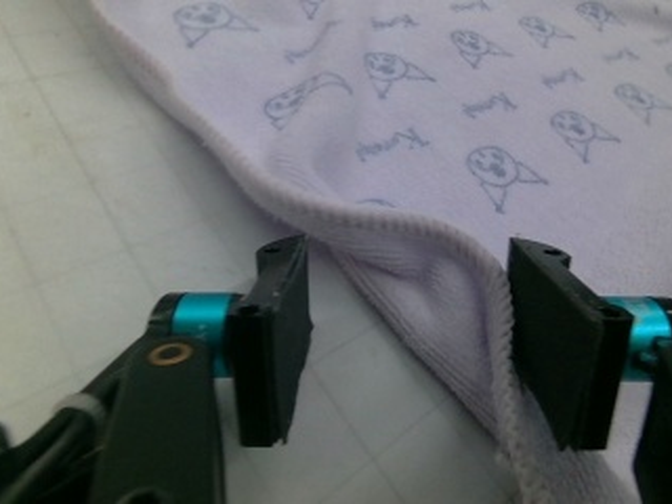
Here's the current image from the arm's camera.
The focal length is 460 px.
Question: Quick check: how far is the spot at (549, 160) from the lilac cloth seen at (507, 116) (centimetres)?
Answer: 2.5

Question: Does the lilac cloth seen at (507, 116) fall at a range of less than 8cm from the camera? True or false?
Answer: false

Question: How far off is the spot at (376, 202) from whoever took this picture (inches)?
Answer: 4.9

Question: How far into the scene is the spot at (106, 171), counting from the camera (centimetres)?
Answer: 12.7

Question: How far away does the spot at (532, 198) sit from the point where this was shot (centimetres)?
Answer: 14.8

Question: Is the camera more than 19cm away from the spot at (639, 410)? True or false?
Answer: false

